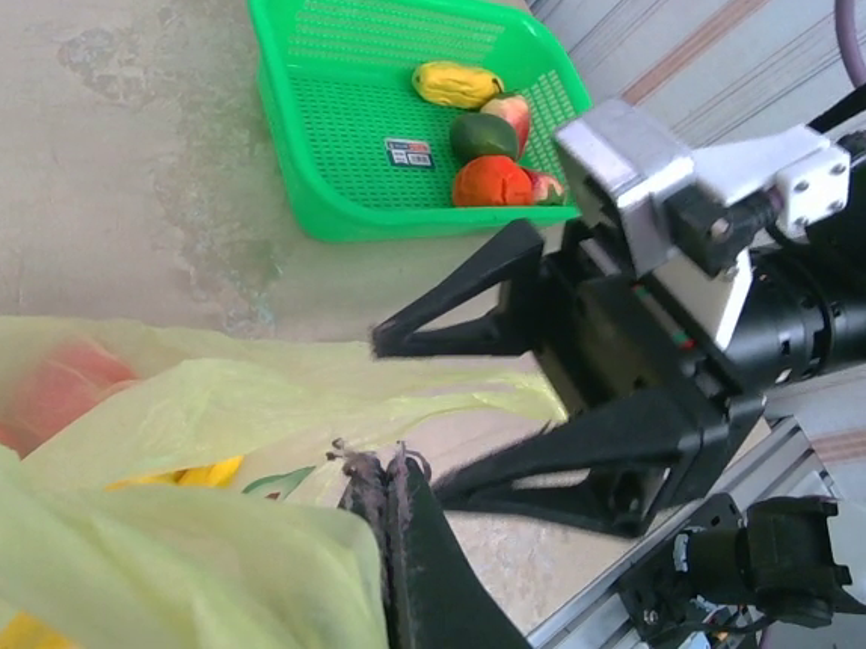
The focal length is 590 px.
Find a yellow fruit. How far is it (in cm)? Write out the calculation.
Pixel: (441, 82)
Edges: (455, 107), (461, 65)
Size in the image = sqrt((461 - 455)^2 + (107 - 65)^2) = 42 px
Actual size: about 4.4 cm
Distance = focal length * actual size / size in the image = 590 * 4.4 / 42 = 61.8 cm
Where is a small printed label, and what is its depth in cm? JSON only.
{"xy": [411, 154], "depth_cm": 60.7}
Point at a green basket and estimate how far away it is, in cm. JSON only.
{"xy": [344, 36], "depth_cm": 57.7}
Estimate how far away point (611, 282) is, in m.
0.207
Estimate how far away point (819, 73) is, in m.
0.659
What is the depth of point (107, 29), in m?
0.504
